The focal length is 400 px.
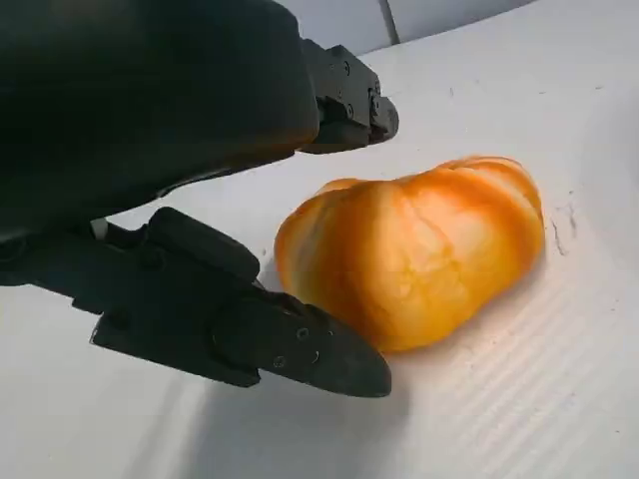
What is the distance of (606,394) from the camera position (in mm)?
109

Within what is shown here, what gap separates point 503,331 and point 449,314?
0.023 meters

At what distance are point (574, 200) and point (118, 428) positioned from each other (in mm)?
220

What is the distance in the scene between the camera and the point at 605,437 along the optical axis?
102 millimetres

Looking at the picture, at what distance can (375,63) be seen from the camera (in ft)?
1.294

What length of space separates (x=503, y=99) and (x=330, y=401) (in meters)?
0.210

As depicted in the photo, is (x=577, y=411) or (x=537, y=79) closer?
(x=577, y=411)

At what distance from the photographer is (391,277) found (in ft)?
0.409

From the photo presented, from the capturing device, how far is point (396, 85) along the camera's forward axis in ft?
1.086

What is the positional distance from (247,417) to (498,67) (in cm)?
28.0

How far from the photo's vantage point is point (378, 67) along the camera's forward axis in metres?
0.383

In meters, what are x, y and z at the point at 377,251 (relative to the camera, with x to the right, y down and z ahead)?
(0.017, 0.004, 0.127)

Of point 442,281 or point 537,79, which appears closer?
point 442,281

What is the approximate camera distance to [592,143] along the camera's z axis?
18.3 centimetres

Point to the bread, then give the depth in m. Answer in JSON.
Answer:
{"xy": [418, 250], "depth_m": 0.125}

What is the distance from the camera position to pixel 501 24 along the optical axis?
0.343 metres

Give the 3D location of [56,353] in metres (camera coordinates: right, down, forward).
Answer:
(-0.164, 0.069, 0.238)

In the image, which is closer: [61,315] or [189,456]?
[189,456]
